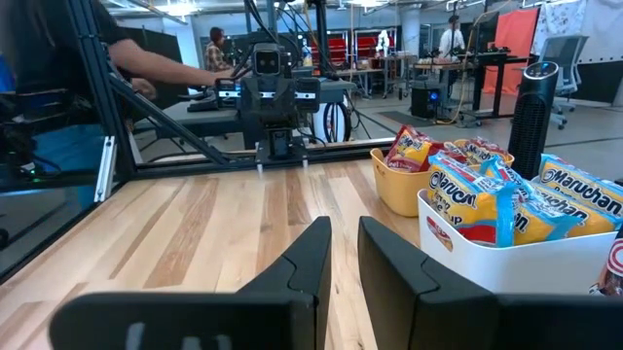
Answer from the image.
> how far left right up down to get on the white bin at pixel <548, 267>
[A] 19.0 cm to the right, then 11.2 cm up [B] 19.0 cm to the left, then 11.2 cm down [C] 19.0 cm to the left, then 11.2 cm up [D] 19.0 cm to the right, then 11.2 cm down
D
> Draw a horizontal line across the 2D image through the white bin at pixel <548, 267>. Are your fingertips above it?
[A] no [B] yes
B
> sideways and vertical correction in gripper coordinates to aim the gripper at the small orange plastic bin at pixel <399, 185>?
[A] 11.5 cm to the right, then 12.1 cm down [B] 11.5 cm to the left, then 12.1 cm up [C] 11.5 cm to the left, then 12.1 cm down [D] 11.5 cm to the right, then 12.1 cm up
A
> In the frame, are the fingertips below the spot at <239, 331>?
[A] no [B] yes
A
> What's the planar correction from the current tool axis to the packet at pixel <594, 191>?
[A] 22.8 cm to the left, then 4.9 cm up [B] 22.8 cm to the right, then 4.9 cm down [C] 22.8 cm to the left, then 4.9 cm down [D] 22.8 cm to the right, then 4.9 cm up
B
